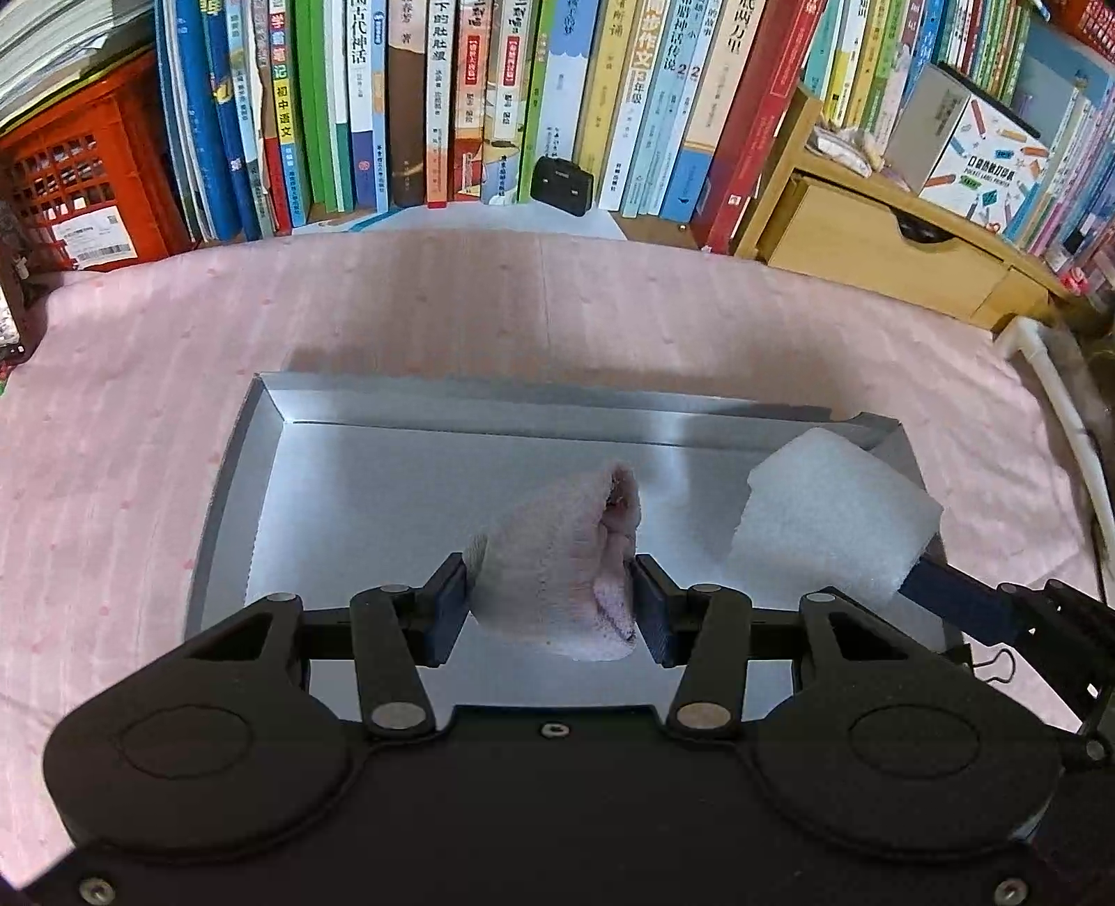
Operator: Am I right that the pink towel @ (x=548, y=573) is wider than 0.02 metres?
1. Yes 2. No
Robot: 1
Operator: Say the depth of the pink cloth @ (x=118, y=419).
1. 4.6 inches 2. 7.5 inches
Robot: 2
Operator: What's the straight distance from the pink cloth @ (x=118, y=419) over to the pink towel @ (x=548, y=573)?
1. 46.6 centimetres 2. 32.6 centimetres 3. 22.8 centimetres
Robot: 3
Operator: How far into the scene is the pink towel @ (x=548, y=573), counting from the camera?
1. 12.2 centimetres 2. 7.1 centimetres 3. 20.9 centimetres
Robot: 1
